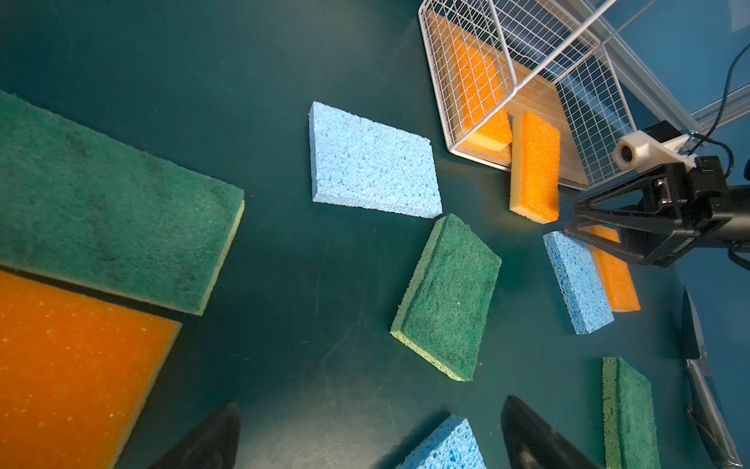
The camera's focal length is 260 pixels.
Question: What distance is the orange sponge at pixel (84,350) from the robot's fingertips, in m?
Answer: 0.122 metres

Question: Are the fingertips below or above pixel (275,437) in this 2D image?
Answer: above

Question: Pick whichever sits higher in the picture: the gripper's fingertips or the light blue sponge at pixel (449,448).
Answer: the gripper's fingertips

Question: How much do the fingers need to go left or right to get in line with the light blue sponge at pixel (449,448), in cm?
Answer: 5.3 centimetres to the right

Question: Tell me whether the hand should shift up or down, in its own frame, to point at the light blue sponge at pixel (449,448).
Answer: down

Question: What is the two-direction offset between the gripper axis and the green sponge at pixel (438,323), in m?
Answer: 0.050 metres to the right, then 0.047 metres down

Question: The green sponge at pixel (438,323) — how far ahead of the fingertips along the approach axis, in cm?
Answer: 8.8 centimetres

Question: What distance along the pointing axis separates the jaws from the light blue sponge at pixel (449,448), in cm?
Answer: 4.0 centimetres

